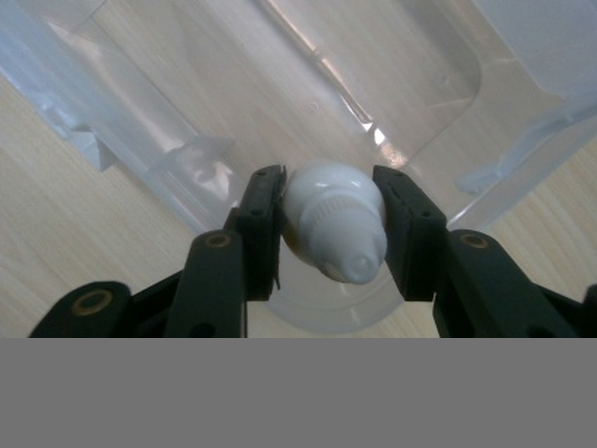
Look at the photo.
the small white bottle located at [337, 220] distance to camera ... 2.9 inches
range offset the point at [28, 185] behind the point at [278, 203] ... 4.7 inches
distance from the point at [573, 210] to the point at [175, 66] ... 12.0 inches
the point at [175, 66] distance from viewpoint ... 8.0 inches
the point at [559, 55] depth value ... 8.4 inches
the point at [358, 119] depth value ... 8.4 inches
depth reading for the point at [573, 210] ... 8.9 inches
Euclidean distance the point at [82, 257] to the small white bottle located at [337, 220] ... 8.6 inches
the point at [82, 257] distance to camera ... 8.4 inches
